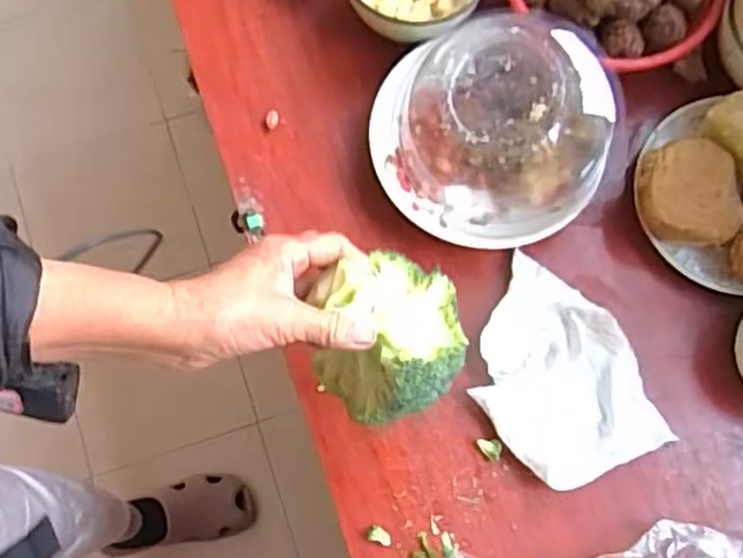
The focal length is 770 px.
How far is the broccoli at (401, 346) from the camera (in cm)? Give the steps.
Edges: (379, 250), (379, 426)
Actual size ~ 11.0 cm
Apparent size = 426 - 250 = 176 px
Depth = focal length * actual size / apparent size = 770 * 11.0 / 176 = 48.1 cm
